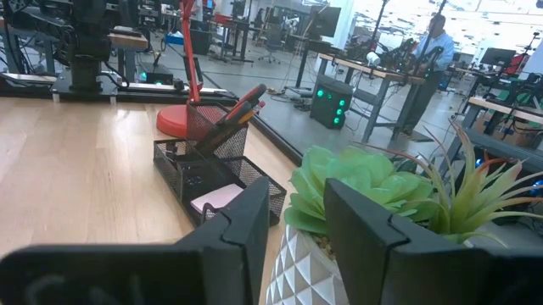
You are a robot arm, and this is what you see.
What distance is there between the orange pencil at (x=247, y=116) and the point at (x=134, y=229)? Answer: Just about 7.5 in.
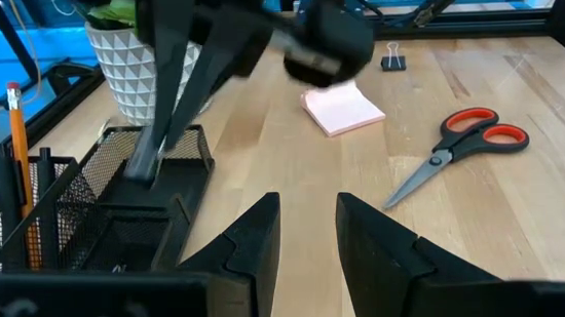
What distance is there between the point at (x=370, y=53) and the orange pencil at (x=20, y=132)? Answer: Just about 9.1 in.
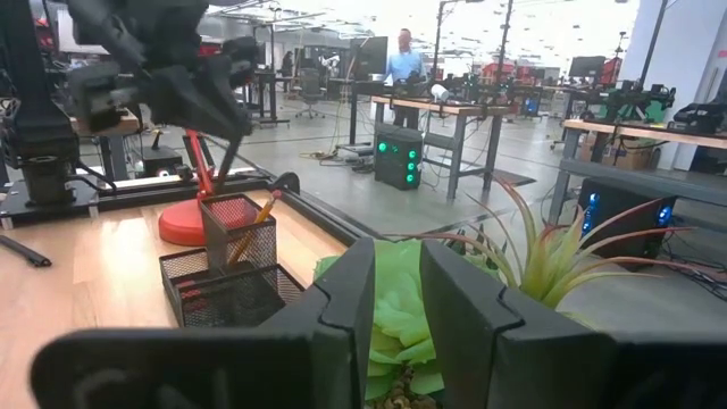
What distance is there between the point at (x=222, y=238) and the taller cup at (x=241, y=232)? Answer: Just about 1.1 in.
